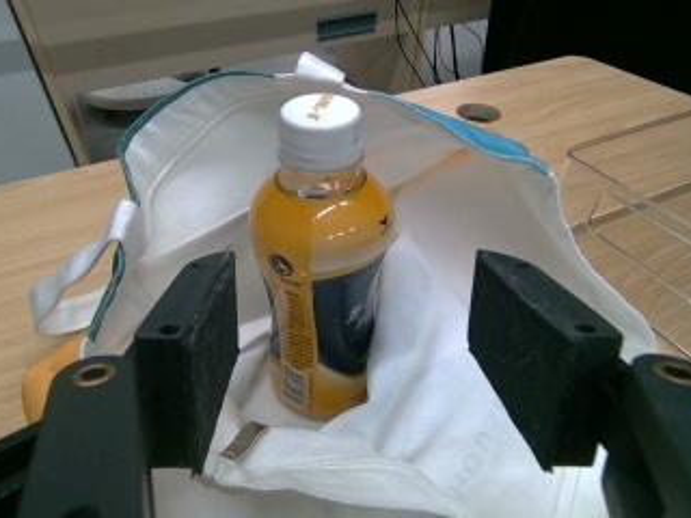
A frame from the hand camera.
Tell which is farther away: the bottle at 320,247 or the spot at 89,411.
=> bottle at 320,247
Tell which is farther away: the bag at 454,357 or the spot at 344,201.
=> bag at 454,357
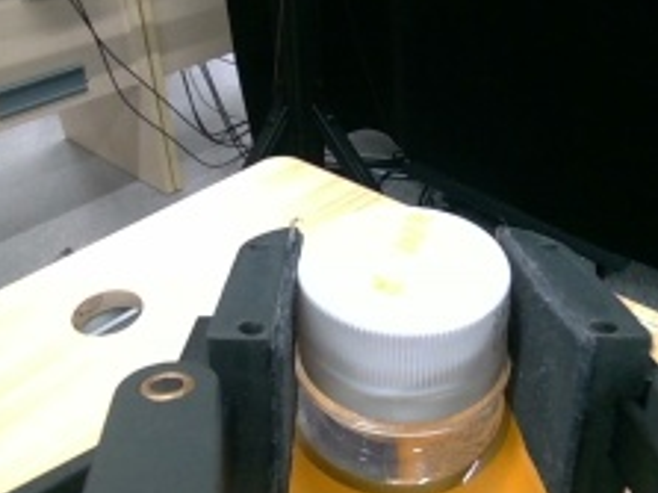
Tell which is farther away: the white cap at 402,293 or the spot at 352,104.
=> spot at 352,104
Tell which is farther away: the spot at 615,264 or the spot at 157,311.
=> spot at 615,264
